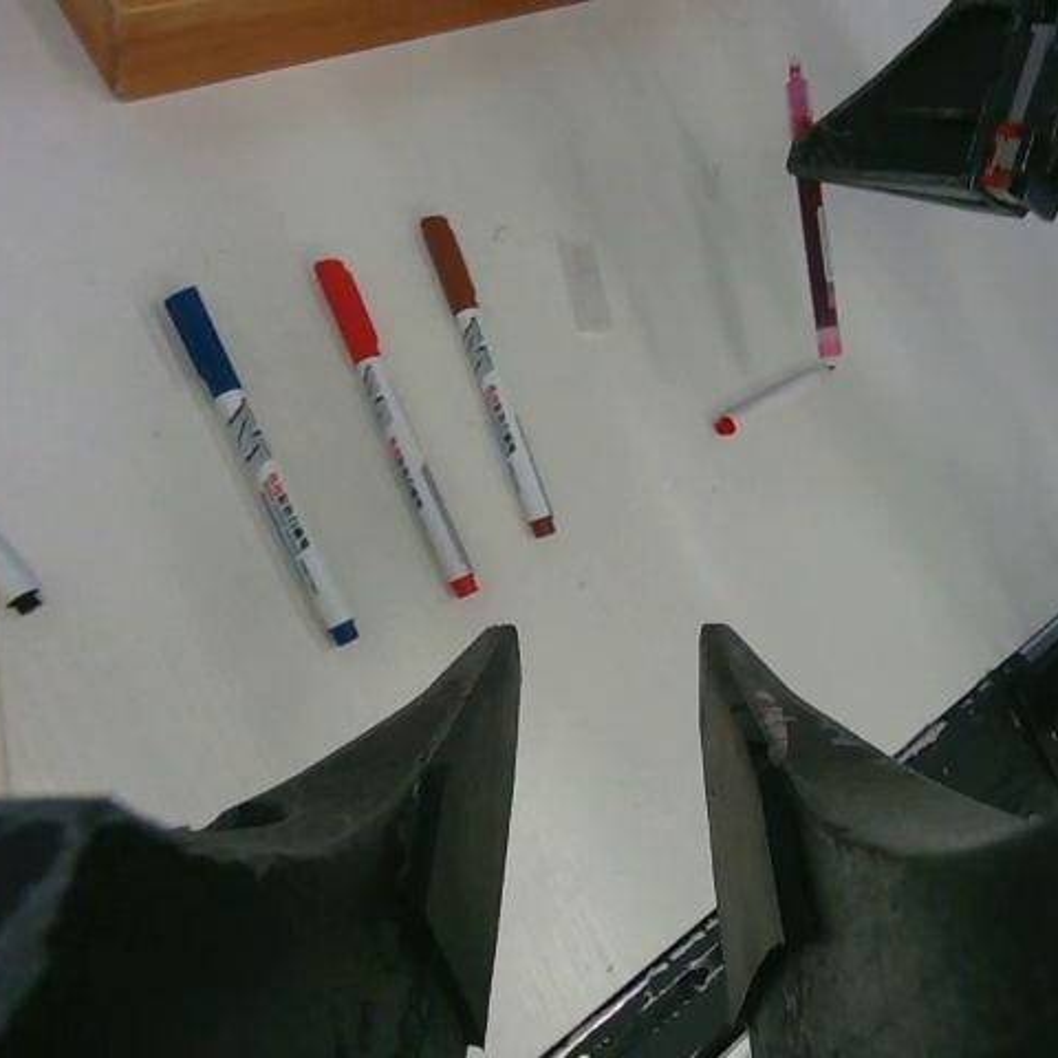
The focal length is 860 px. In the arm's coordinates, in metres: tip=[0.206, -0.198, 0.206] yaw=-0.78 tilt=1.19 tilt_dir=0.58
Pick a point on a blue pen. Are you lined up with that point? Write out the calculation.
Blue pen: pixel (188, 309)
Going straight down, the gripper lands at: (367, 700)
Offset right in the image: about -0.075 m
Offset up in the image: about 0.133 m
Image right, in the arm's axes = (cos(yaw), sin(yaw)) = (cos(-0.78), sin(-0.78)) = (0.711, -0.703)
Image up, in the arm's axes = (-sin(yaw), cos(yaw)) = (0.703, 0.711)
Move = offset right * image right + offset up * image up = -0.075 * (0.711, -0.703) + 0.133 * (0.703, 0.711) = (0.040, 0.147) m
New position = tip + move = (0.206, -0.198) + (0.040, 0.147) = (0.246, -0.051) m
Length of the move = sqrt(0.040^2 + 0.147^2) = 0.152 m
Lined up (within 0.02 m)? 0.152 >= 0.02, so no
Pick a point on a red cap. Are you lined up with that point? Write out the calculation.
Red cap: pixel (338, 285)
Going straight down, the gripper lands at: (367, 700)
Offset right in the image: about -0.025 m
Offset up in the image: about 0.156 m
Image right, in the arm's axes = (cos(yaw), sin(yaw)) = (cos(-0.78), sin(-0.78)) = (0.711, -0.703)
Image up, in the arm's axes = (-sin(yaw), cos(yaw)) = (0.703, 0.711)
Move = offset right * image right + offset up * image up = -0.025 * (0.711, -0.703) + 0.156 * (0.703, 0.711) = (0.092, 0.128) m
New position = tip + move = (0.206, -0.198) + (0.092, 0.128) = (0.298, -0.070) m
Length of the move = sqrt(0.092^2 + 0.128^2) = 0.158 m
Lined up (within 0.02 m)? 0.158 >= 0.02, so no
